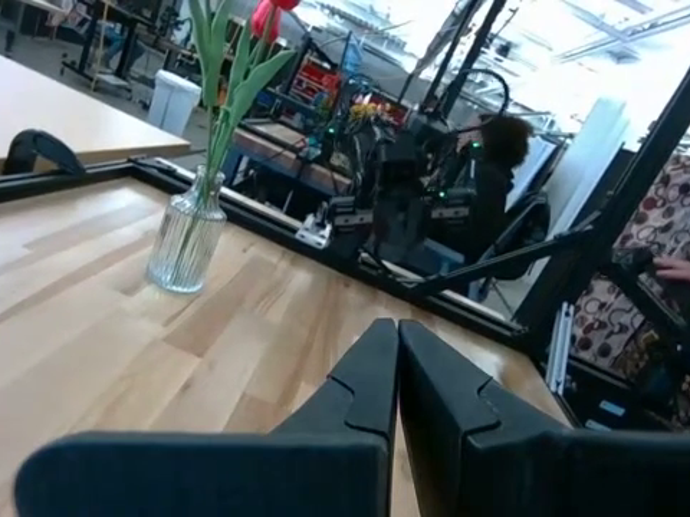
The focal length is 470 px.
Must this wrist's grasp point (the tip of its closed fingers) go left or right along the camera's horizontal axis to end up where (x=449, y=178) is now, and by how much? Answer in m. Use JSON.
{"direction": "right", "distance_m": 0.125}

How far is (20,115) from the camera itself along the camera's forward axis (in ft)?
2.532

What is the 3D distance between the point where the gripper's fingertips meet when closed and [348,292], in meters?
0.590

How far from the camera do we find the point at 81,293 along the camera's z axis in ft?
1.349

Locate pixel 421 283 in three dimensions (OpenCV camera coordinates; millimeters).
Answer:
(127, 42, 765)

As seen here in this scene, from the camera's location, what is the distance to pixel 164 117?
178.17 inches

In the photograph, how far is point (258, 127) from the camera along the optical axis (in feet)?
6.603

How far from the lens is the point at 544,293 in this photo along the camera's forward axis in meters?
0.767

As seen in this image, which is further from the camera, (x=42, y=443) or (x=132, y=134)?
(x=132, y=134)

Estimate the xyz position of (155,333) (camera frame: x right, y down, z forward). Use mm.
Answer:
(-162, 65, 403)

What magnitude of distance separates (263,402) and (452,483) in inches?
13.30

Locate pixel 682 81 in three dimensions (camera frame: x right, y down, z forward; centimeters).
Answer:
(49.1, -25.9, 65.9)

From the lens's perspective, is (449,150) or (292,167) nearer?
(449,150)

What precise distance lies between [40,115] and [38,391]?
0.706 meters

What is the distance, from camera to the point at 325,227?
873mm

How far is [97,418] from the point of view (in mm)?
298

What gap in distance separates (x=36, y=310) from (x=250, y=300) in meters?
0.214

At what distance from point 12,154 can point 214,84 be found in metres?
0.360

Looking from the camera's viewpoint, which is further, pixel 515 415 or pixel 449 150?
pixel 449 150

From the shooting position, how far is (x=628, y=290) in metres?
0.741

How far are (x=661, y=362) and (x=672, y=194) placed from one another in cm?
291.0

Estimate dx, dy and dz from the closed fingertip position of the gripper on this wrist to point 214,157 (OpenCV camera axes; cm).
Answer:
(-13.7, -11.7, 33.9)

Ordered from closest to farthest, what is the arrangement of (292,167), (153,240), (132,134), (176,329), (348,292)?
(176,329) < (153,240) < (348,292) < (132,134) < (292,167)

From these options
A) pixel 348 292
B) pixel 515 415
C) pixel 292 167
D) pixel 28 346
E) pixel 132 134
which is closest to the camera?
pixel 515 415

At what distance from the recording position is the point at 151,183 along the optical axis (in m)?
0.744

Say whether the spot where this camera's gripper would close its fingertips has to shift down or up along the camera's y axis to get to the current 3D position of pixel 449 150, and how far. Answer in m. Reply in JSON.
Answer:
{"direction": "up", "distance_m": 0.167}

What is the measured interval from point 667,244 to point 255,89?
3214 mm
